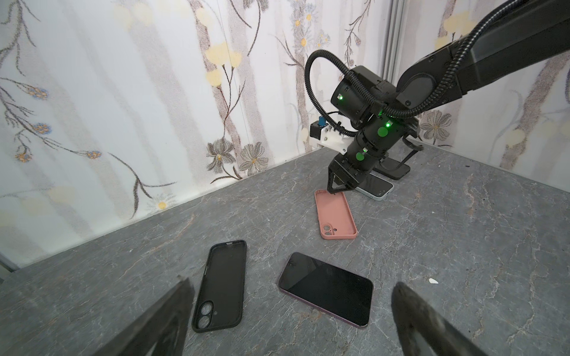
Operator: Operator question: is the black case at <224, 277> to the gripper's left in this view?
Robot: Yes
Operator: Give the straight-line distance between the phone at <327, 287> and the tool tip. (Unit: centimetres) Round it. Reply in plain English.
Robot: Straight-line range from the fingertips to the phone at <327, 287>: 27 cm.
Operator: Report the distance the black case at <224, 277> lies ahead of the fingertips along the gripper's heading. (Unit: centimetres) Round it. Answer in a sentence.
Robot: The black case at <224, 277> lies ahead of the gripper tips, along the gripper axis, by 18 cm.
